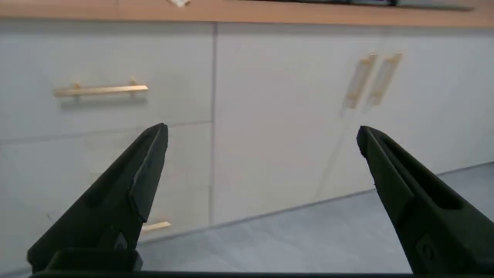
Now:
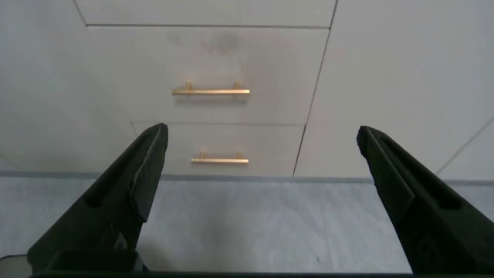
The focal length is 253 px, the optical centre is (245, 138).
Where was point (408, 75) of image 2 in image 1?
[275, 137]
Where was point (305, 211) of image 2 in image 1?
[226, 252]
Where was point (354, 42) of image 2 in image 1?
[234, 123]
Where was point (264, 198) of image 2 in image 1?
[189, 249]
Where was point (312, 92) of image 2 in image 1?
[212, 158]
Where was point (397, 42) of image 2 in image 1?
[261, 119]
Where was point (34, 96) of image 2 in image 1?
out of view
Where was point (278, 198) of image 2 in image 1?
[202, 247]
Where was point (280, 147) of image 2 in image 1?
[196, 202]
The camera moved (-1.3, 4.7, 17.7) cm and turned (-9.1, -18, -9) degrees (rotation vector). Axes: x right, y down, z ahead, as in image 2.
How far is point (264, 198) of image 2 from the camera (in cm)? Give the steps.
In image 1: (189, 249)
Lens distortion: small
With the camera's turn undone = (189, 249) rotated by (9.1, 18, 9) degrees = (258, 198)
Parallax in x = 258 − 264 = -6 px, too small to triangulate
Depth by eye ≈ 82.7 cm
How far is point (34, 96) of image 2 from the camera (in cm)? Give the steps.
In image 1: out of view, so can't triangulate
Depth by eye ≈ 57.8 cm
